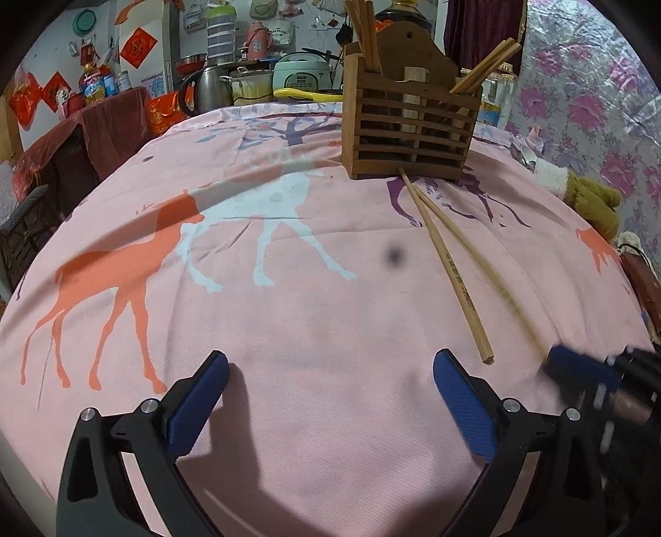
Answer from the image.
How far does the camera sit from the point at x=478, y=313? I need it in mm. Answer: 143 millimeters
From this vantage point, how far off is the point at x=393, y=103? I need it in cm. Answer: 19.8 centimeters
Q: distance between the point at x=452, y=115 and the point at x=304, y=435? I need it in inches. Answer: 12.0 inches
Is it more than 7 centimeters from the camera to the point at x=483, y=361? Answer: yes
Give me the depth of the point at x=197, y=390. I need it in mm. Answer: 80 millimeters
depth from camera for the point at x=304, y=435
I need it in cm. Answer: 9.5 centimeters
